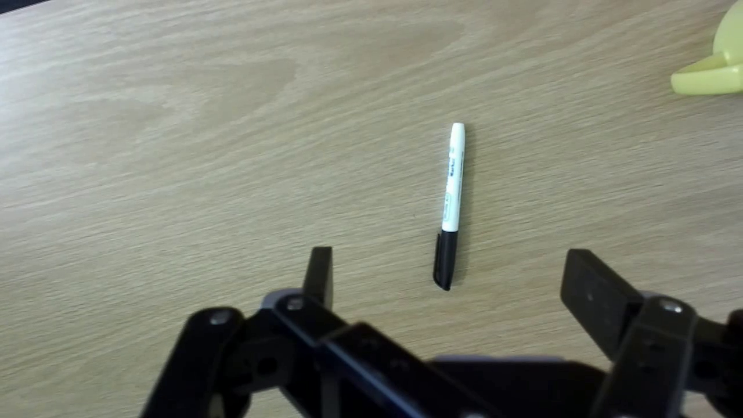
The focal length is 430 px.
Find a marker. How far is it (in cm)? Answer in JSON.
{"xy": [453, 198], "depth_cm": 34.3}
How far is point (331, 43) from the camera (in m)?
0.320
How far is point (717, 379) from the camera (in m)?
0.113
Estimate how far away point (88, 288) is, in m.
0.363
